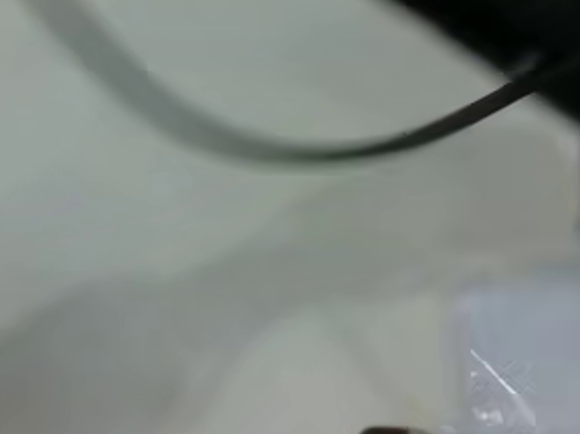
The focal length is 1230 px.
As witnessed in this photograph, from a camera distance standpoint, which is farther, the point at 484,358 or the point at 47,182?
the point at 47,182

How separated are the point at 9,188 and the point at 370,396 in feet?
0.91

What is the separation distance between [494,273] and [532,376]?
0.06 meters

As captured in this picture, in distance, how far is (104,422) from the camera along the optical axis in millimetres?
646

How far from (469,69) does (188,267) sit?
0.18 meters

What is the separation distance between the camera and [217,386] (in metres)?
0.64

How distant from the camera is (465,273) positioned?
24.32 inches

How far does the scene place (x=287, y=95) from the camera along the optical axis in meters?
0.71

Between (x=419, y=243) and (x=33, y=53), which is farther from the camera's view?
(x=33, y=53)

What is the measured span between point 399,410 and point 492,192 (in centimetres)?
12.1

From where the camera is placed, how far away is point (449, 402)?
1.937ft

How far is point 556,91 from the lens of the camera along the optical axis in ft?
1.44

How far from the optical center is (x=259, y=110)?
710mm

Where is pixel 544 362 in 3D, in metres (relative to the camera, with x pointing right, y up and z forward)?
(0.114, -0.066, 0.585)

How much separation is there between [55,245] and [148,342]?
96 mm

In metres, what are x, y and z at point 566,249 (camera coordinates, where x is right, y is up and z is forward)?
(0.129, -0.015, 0.607)

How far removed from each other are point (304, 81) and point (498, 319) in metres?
0.19

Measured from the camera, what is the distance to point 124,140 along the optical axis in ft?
2.41

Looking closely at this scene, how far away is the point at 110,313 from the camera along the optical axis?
2.226ft

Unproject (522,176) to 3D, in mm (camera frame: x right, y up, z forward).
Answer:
(114, 20, 632)

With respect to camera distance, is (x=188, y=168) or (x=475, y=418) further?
(x=188, y=168)
